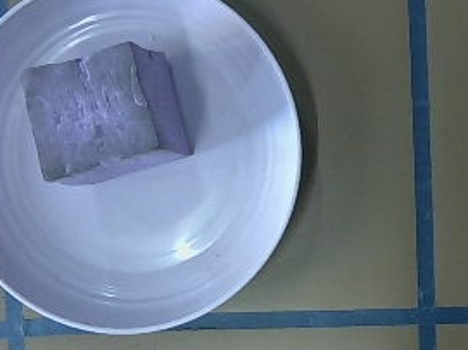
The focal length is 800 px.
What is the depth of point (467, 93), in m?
0.450
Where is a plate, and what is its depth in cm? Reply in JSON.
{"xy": [142, 250], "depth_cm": 45.8}
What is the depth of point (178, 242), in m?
0.457
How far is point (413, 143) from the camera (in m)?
0.452
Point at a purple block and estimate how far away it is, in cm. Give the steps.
Location: (104, 109)
Opposite edges: (32, 133), (176, 94)
Size in the image = sqrt((176 - 32)^2 + (133 - 94)^2) = 149 px
Real size ≈ 7.8 cm
Distance from the camera = focal length * real size / size in the image = 800 * 7.8 / 149 = 41.9 cm
